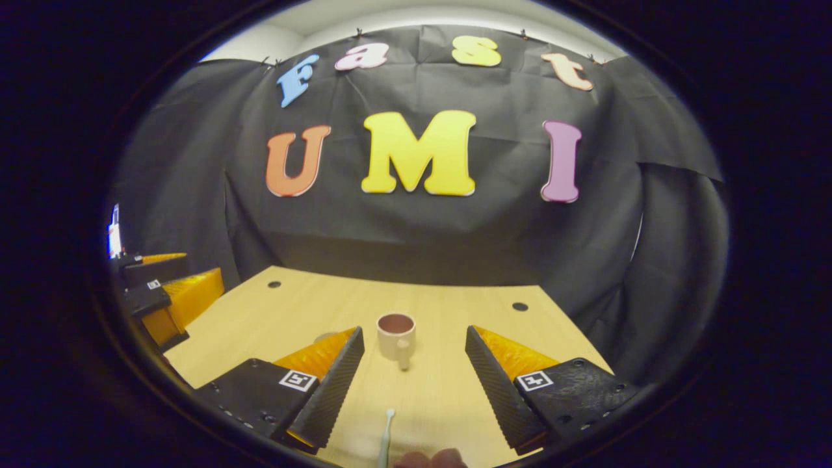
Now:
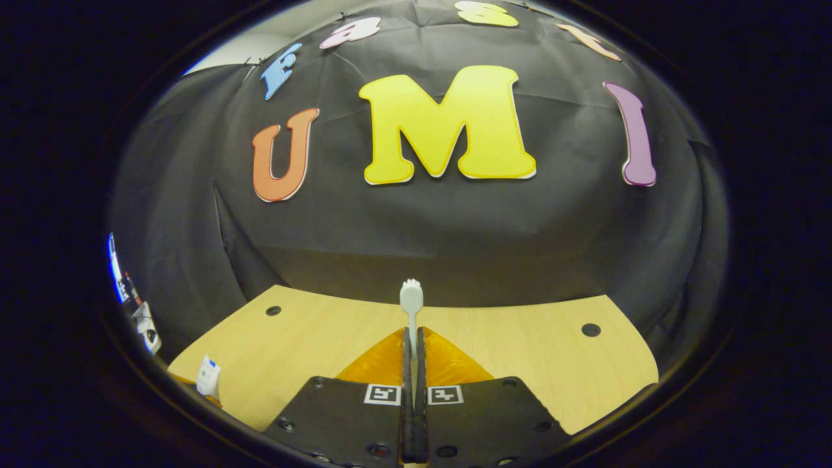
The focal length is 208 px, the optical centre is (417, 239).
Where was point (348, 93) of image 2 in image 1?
[355, 119]
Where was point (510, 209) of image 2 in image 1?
[456, 214]
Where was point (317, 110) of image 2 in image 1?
[329, 128]
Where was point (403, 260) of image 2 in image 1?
[382, 246]
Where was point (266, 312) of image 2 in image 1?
[268, 285]
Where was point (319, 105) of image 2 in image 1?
[331, 124]
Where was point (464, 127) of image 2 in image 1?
[431, 159]
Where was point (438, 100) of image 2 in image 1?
[418, 137]
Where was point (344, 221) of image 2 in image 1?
[343, 216]
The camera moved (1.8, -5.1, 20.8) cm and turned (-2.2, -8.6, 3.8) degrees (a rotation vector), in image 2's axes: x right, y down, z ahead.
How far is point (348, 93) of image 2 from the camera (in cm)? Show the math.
In image 1: (355, 119)
Lens distortion: too large to triangulate
Depth by eye ≈ 36.8 cm
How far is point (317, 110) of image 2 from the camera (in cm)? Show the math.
In image 1: (329, 128)
Lens distortion: too large to triangulate
Depth by eye ≈ 39.8 cm
